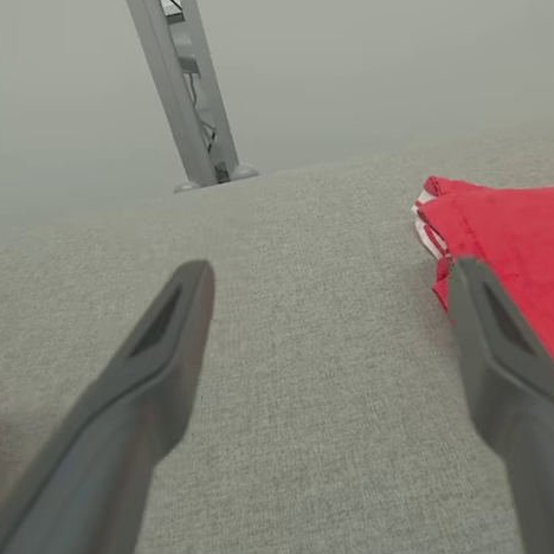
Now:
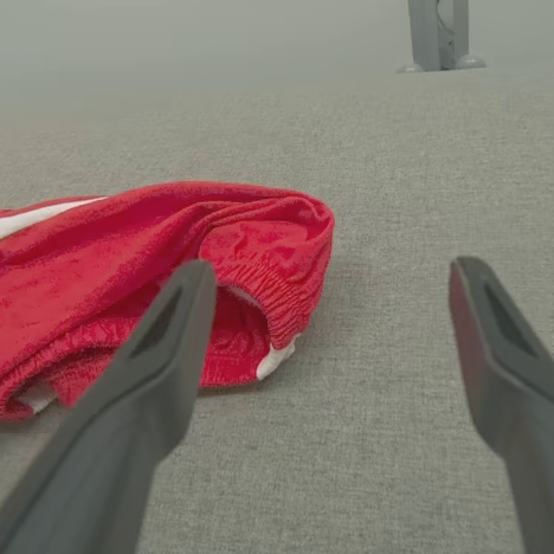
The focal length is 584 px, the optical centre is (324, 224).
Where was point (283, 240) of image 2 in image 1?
out of view
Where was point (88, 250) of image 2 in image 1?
out of view
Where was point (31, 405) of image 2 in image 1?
out of view
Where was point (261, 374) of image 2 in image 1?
out of view
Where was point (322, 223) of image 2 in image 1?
out of view
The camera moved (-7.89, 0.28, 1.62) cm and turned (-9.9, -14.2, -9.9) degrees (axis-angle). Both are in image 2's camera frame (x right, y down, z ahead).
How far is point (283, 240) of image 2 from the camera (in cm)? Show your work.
Same point in image 1: out of view, so can't triangulate
Depth by eye ~ 24.1 cm
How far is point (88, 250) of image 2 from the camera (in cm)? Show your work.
Same point in image 1: out of view, so can't triangulate
Depth by eye ~ 26.2 cm
